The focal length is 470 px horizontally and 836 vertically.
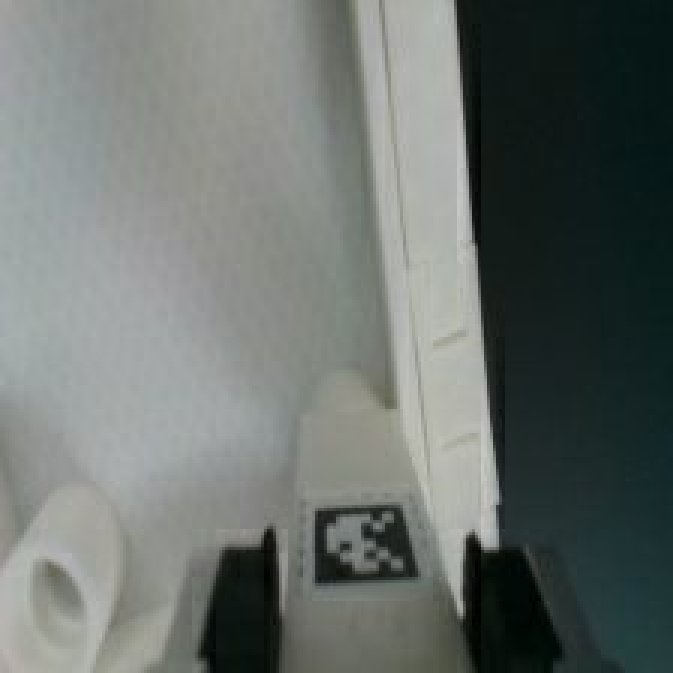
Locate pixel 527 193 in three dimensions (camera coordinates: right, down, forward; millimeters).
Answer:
(68, -28, 175)

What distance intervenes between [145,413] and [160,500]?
20mm

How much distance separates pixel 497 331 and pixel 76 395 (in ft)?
0.509

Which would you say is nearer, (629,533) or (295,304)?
(295,304)

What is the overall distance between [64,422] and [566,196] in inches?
7.42

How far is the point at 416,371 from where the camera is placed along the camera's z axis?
0.498 feet

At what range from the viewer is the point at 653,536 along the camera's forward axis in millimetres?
199

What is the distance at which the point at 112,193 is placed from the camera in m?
0.162

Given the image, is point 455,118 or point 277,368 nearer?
point 455,118

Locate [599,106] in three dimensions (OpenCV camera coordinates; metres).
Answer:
(0.093, -0.046, 0.172)

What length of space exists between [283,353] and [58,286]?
0.257 feet

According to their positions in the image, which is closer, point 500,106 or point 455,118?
point 455,118

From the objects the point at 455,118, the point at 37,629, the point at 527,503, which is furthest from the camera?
the point at 527,503

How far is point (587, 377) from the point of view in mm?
187

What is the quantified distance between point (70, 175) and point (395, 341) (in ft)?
0.370

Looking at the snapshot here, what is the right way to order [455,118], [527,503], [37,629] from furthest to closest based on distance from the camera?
[527,503], [37,629], [455,118]

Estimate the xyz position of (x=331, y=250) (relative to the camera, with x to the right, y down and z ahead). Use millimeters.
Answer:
(-3, -16, 170)

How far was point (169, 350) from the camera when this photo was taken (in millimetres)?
171

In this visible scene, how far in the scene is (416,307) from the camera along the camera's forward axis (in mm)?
150

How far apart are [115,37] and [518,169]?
5.53 inches

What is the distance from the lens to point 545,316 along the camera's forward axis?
0.596 feet

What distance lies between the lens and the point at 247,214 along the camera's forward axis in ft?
0.545

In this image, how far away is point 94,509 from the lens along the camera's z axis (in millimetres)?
169
